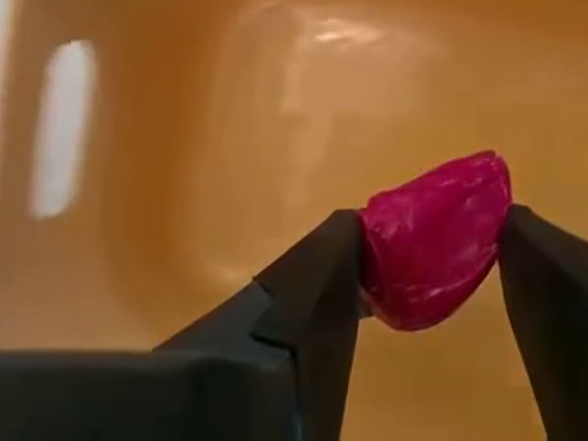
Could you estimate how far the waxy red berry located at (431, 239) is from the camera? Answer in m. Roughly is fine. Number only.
0.10
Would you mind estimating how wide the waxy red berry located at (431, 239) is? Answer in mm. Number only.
29
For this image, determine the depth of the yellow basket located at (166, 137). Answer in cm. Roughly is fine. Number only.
19
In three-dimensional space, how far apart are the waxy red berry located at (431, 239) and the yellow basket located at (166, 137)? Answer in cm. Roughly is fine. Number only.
12
